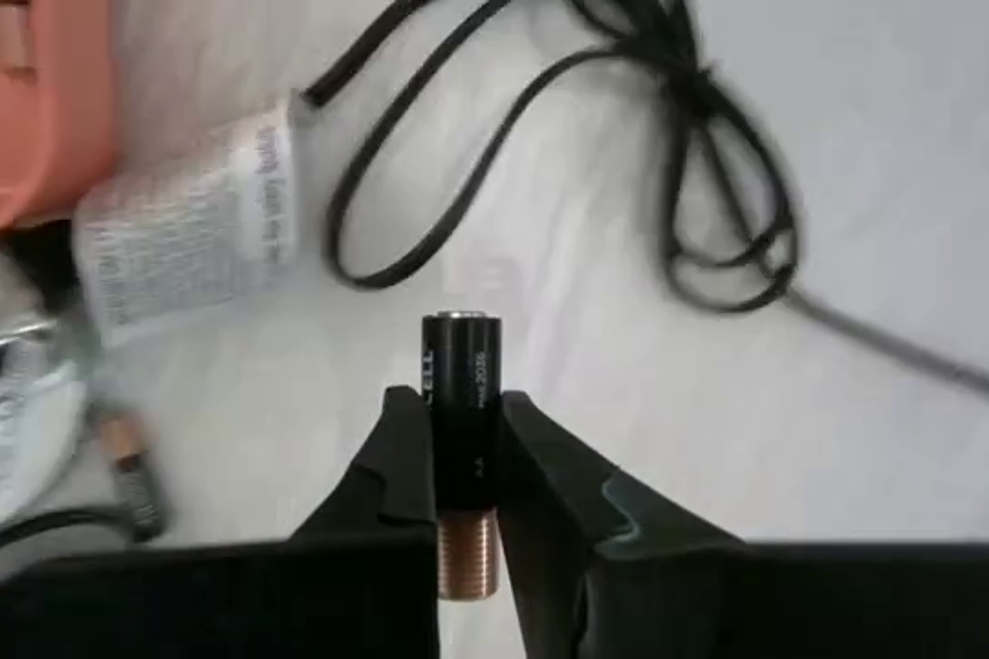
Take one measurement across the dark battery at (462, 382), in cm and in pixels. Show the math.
True size: about 3.4 cm
Edges: (462, 312), (462, 509)
Apparent size = 509 - 312 = 197 px
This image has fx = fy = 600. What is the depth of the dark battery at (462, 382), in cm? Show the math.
Depth = focal length * true size / apparent size = 600 * 3.4 / 197 = 10.4 cm
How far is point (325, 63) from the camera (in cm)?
19.1
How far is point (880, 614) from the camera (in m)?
0.036
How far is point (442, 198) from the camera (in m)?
0.198
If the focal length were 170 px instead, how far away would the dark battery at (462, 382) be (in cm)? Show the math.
Depth = focal length * true size / apparent size = 170 * 3.4 / 197 = 2.9 cm
